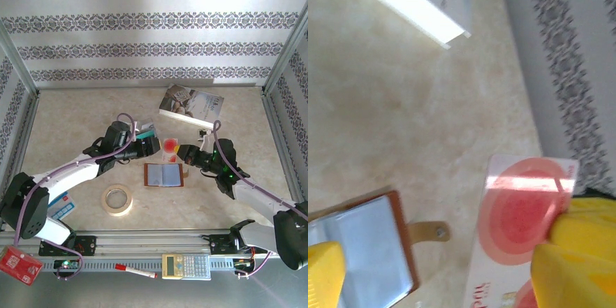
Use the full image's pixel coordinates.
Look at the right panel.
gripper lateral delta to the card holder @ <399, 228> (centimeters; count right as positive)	-3.7
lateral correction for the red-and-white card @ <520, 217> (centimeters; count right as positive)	3.9
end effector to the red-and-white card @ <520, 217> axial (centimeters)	3.3
